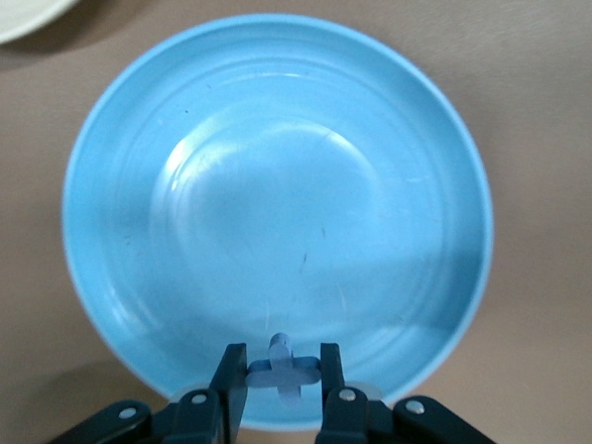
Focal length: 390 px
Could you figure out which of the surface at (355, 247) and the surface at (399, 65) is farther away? The surface at (355, 247).
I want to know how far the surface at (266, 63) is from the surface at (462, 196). Approx. 4.3 inches.
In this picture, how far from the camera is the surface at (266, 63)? Approx. 6.9 inches.
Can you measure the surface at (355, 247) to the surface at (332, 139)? Approx. 2.2 inches.
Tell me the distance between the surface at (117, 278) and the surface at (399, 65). Approx. 6.7 inches.
